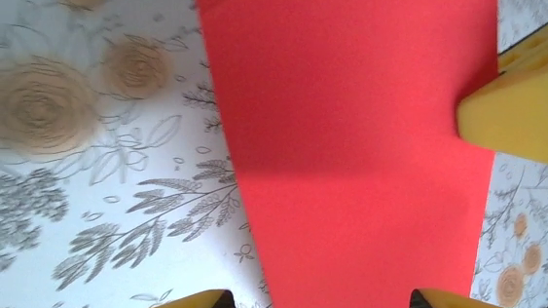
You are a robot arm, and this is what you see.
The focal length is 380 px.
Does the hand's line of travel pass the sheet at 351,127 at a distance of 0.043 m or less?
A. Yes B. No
A
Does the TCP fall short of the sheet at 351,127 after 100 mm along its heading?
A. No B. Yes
A
